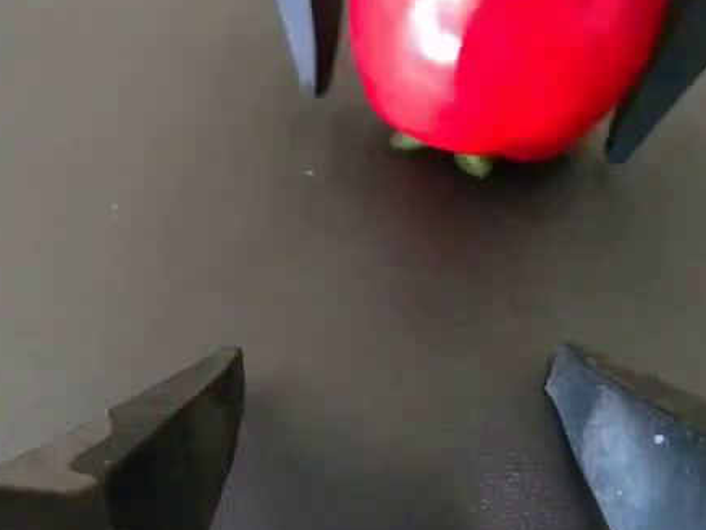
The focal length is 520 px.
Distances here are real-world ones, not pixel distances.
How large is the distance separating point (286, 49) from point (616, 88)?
0.306ft

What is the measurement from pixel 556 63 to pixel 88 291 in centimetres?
11.4

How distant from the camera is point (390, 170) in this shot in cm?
13.7

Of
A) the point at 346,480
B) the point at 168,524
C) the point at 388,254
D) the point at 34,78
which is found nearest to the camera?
the point at 168,524

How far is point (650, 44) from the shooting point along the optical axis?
104mm

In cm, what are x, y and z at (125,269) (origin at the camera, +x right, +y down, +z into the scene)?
(-5.5, 0.1, 12.7)

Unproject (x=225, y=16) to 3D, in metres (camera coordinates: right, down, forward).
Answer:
(-0.040, -0.077, 0.165)

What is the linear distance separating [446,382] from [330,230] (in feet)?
0.150

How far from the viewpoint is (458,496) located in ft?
0.339

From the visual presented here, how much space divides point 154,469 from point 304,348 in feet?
0.172

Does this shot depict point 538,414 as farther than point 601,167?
No

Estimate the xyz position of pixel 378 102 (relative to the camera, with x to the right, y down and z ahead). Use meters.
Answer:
(0.006, -0.037, 0.119)

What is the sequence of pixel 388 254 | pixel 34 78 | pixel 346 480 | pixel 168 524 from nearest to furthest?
pixel 168 524 < pixel 346 480 < pixel 388 254 < pixel 34 78

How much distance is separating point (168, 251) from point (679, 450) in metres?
0.111

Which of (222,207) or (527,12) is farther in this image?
(222,207)

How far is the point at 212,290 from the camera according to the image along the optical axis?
124mm

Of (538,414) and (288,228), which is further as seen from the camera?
(288,228)

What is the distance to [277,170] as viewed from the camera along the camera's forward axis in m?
0.138

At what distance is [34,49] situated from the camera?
0.535 ft

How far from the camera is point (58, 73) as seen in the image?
0.517 ft

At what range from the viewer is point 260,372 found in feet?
0.379

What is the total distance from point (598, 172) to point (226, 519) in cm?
11.9

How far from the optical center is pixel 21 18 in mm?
170
